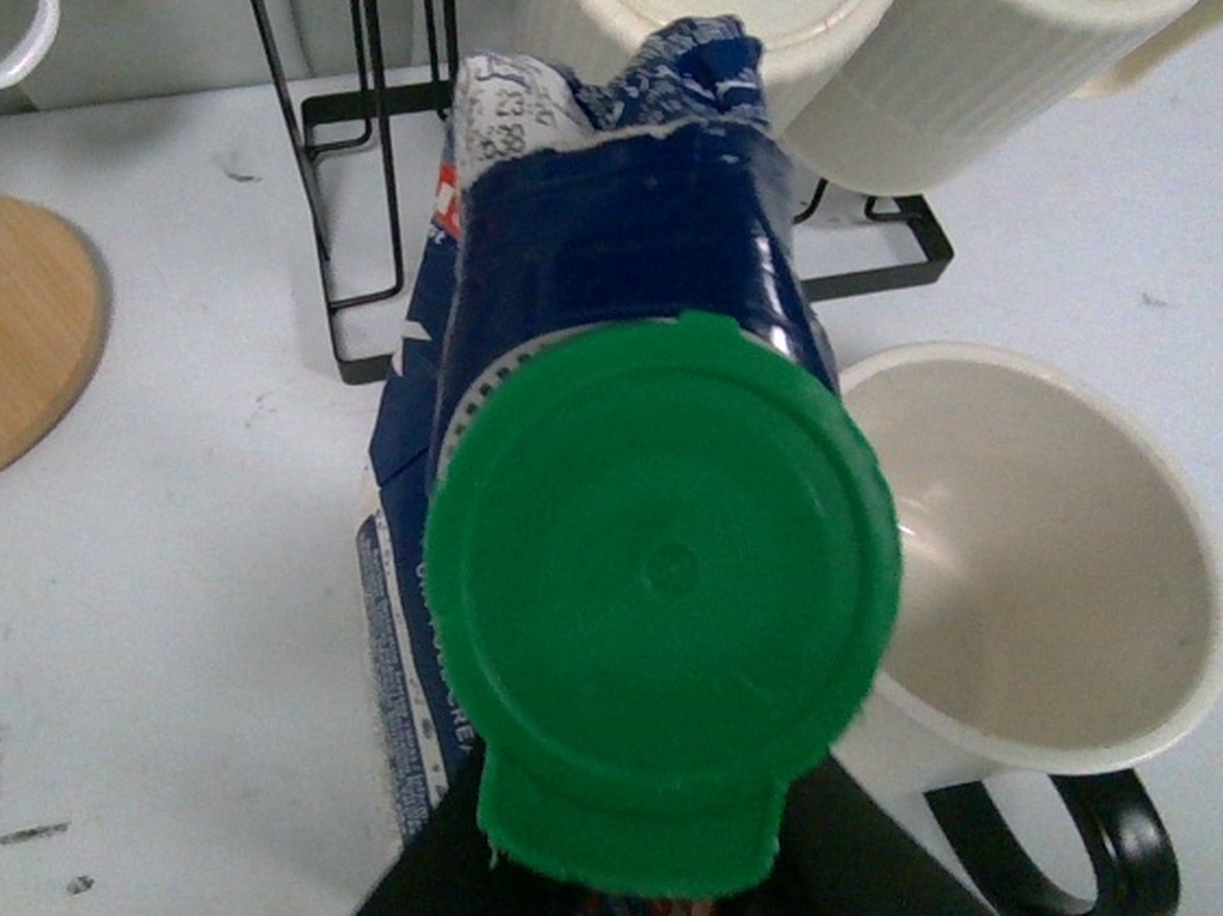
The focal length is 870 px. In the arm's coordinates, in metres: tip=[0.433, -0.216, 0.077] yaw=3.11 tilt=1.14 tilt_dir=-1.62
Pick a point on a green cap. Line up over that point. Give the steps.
Green cap: pixel (666, 592)
Where the gripper would land: (602, 590)
Offset right in the picture ≈ -0.002 m
Offset up in the picture ≈ -0.018 m
Picture right, in the arm's axes = (cos(yaw), sin(yaw)) = (cos(3.11), sin(3.11)) = (-1.000, 0.032)
Picture up, in the arm's axes = (-sin(yaw), cos(yaw)) = (-0.032, -1.000)
Move = offset right · picture right + offset up · picture up = -0.002 · (-1.000, 0.032) + (-0.018) · (-0.032, -1.000) = (0.003, 0.018) m
Target = tip + move = (0.433, -0.216) + (0.003, 0.018) = (0.436, -0.198) m
Distance to move = √(0.003² + 0.018²) = 0.018 m
Already lined up (within 0.02 m)? 0.018 < 0.02, so yes
